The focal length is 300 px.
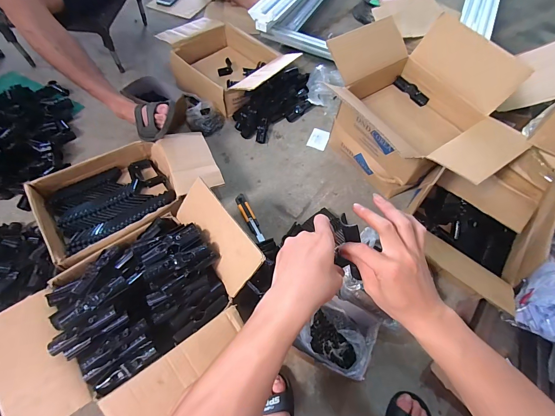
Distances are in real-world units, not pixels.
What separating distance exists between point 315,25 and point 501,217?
4.065 feet

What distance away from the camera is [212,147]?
1.078 m

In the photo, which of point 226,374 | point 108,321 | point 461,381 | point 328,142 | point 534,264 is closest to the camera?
point 226,374

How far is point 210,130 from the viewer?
1.095 m

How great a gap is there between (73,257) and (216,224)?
36.4cm

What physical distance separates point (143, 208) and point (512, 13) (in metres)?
2.033

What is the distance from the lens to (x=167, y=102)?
882 mm

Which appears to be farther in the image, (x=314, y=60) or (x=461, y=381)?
(x=314, y=60)

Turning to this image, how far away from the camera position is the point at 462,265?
69.1 cm

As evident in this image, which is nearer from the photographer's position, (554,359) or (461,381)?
(461,381)

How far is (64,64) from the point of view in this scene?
0.853m

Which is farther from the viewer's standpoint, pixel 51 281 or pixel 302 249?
pixel 51 281

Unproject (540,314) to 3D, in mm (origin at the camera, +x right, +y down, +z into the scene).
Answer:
(636, 258, 722)

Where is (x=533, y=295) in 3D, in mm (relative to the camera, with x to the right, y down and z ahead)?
(631, 215, 734)

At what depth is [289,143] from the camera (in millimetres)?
1094

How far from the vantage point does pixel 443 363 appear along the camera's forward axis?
350 millimetres

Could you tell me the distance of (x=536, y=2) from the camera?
63.44 inches

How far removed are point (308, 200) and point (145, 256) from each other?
523mm

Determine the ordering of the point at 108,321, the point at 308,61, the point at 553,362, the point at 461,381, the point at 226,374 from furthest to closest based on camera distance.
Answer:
the point at 308,61
the point at 553,362
the point at 108,321
the point at 461,381
the point at 226,374

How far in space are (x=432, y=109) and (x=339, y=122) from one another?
28.8 cm

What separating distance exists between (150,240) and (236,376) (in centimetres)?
49.7

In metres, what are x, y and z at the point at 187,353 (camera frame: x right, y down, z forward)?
(-0.187, 0.302, 0.618)

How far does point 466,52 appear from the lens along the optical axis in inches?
32.57
